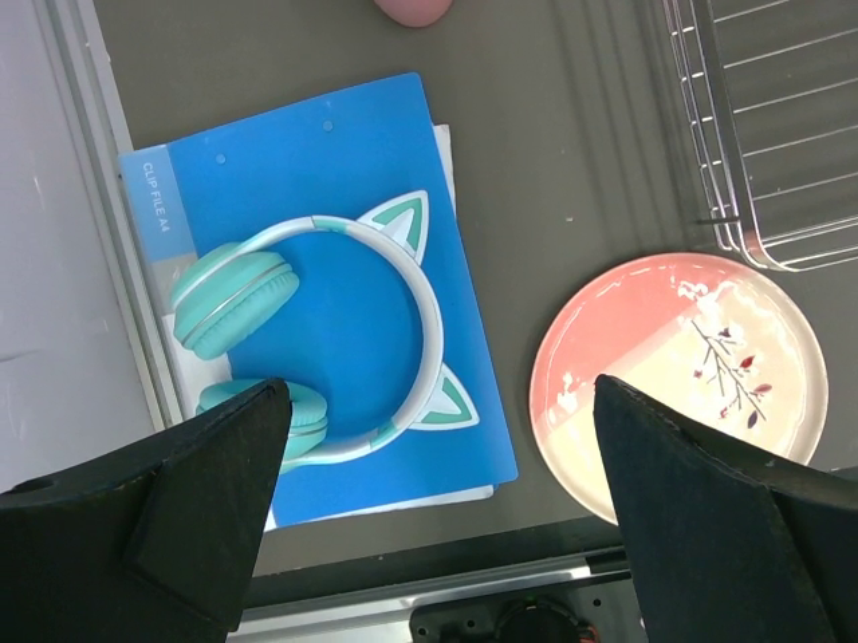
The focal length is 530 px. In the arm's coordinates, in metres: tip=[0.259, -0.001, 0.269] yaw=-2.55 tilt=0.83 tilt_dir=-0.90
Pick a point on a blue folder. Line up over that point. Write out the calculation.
Blue folder: pixel (268, 174)
Spot straight below the gripper: (472, 333)
Offset right in the image ≈ -0.153 m
Offset up in the image ≈ 0.121 m
Image right, in the arm's axes = (cos(yaw), sin(yaw)) = (cos(-2.55), sin(-2.55)) = (-0.830, -0.558)
Image up, in the arm's axes = (-sin(yaw), cos(yaw)) = (0.558, -0.830)
Move = offset right × image right + offset up × image up = -0.153 × (-0.830, -0.558) + 0.121 × (0.558, -0.830) = (0.195, -0.015) m
New position = tip + move = (0.259, -0.001) + (0.195, -0.015) = (0.454, -0.016) m
Distance to move = √(0.195² + (-0.015)²) = 0.196 m
Already lined up (within 0.02 m)? 0.196 ≥ 0.02, so no
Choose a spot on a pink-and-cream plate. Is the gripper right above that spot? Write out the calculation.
Pink-and-cream plate: pixel (677, 375)
Spot straight below the gripper: (472, 333)
Offset right in the image ≈ 0.150 m
Offset up in the image ≈ -0.031 m
Image right, in the arm's axes = (cos(yaw), sin(yaw)) = (cos(-2.55), sin(-2.55)) = (-0.830, -0.558)
Image up, in the arm's axes = (-sin(yaw), cos(yaw)) = (0.558, -0.830)
Move = offset right × image right + offset up × image up = 0.150 × (-0.830, -0.558) + (-0.031) × (0.558, -0.830) = (-0.142, -0.058) m
New position = tip + move = (0.259, -0.001) + (-0.142, -0.058) = (0.117, -0.059) m
Distance to move = √((-0.142)² + (-0.058)²) = 0.153 m
Lined up (within 0.02 m)? 0.153 ≥ 0.02, so no
